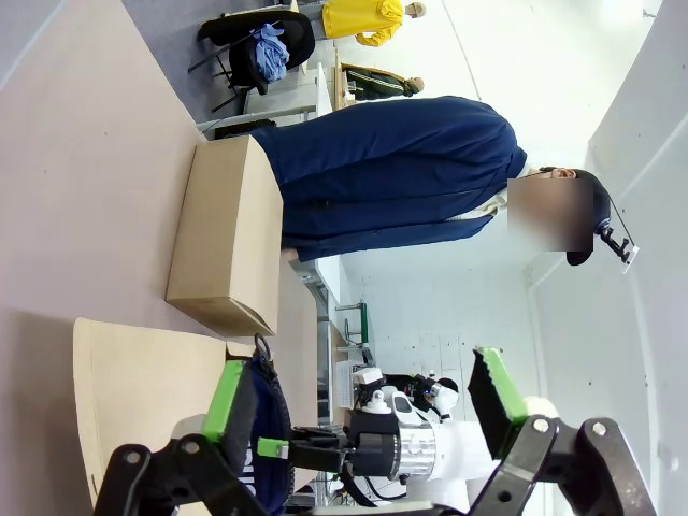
(1) Can you tell if pixel 296,337 is closer to the camera than pixel 133,147?
Solution: no
(2) Please compare pixel 560,99 and pixel 409,125 and say which is nearer to the camera.
Solution: pixel 409,125
(3) Am I right that pixel 402,108 is closer to the camera than pixel 541,25, or not?
Solution: yes
(4) What depth does the camera see pixel 570,355 at? Measure in centimeters.
Solution: approximately 313.3 cm
